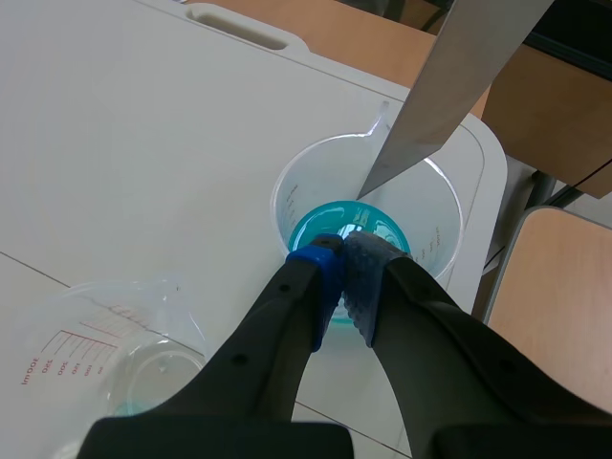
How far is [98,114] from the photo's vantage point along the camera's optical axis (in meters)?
0.305

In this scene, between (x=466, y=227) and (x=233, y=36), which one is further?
(x=233, y=36)

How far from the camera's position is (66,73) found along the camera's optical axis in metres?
0.321

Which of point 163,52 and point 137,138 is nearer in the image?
point 137,138

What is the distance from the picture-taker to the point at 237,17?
38.1 centimetres

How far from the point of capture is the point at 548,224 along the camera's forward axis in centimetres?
53.0

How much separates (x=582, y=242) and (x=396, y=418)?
1.501ft

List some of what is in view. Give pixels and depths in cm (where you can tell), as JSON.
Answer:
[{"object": "blue beaker", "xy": [421, 191]}, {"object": "empty beaker", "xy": [125, 359]}, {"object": "plate", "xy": [459, 86]}, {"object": "chair seat", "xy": [555, 288], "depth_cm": 49.2}]

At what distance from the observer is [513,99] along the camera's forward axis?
0.855 meters

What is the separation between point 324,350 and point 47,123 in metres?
0.281

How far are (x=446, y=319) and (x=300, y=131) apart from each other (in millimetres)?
255

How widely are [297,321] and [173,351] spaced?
0.173 meters

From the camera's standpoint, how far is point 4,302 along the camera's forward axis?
0.789ft

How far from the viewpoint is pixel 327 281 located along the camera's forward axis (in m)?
0.114

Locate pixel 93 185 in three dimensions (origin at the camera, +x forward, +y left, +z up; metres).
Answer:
(0.278, 0.161, 0.038)

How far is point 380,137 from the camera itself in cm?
21.0

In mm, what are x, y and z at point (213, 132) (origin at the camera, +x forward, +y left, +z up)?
(304, 77, 85)

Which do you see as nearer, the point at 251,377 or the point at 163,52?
the point at 251,377
